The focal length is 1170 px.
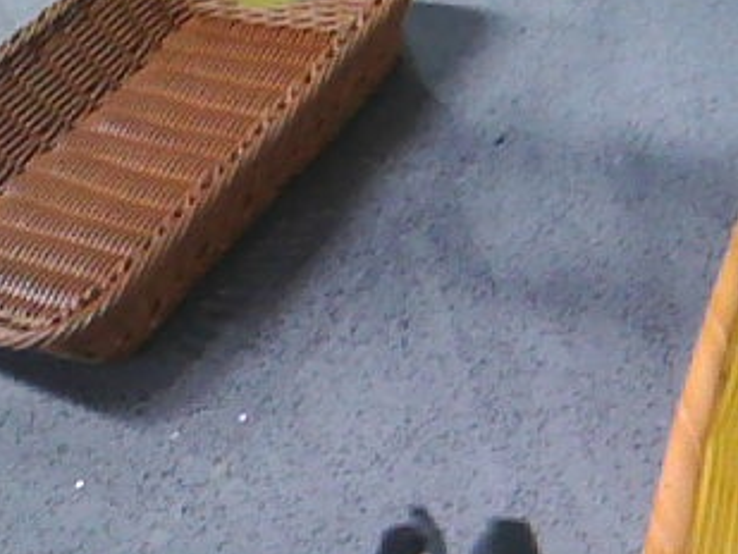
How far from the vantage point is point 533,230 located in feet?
1.899

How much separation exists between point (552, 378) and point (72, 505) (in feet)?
0.727

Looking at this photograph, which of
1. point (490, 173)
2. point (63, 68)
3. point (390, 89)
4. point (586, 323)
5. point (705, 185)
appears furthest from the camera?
point (63, 68)

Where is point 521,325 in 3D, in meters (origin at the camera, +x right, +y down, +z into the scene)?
(0.070, 0.023, 0.534)

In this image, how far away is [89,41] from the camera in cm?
75.7

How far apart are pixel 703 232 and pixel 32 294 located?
349 millimetres

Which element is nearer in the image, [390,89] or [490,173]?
[490,173]

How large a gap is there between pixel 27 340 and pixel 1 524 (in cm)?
8.6

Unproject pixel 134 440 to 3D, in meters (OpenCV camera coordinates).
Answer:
(-0.108, 0.076, 0.551)

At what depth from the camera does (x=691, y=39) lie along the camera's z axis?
65.3 cm

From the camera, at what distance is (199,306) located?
606mm

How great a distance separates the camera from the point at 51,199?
27.38 inches

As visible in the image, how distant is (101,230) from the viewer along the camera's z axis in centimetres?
65.8

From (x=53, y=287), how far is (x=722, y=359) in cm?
37.0

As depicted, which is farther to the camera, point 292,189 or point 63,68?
point 63,68

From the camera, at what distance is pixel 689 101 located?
0.616 m

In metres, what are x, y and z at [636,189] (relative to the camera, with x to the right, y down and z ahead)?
(0.134, -0.044, 0.578)

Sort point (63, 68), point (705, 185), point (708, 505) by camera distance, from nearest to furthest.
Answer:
point (708, 505) → point (705, 185) → point (63, 68)

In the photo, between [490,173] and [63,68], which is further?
[63,68]

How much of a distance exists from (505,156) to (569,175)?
0.136ft

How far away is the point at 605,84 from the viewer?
0.647 meters

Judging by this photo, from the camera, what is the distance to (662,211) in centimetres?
56.3

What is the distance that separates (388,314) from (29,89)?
0.304 meters
